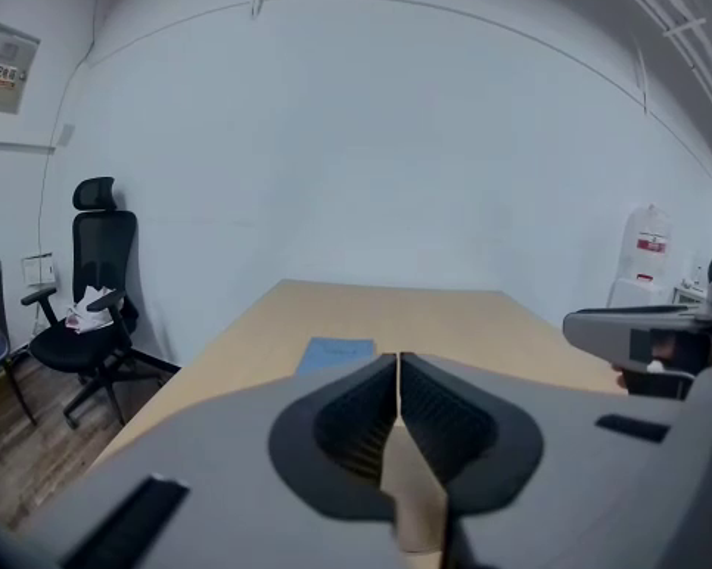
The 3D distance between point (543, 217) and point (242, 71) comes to 148.2cm.
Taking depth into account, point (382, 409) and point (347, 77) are 100.5cm apart.
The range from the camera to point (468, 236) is 80.9cm.
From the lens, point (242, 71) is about 65.2cm away.
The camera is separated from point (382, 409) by 9.9cm.
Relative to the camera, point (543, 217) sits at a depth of 75.8cm.
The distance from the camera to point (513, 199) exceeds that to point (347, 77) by 10.1cm.
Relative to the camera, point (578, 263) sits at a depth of 82.0cm.
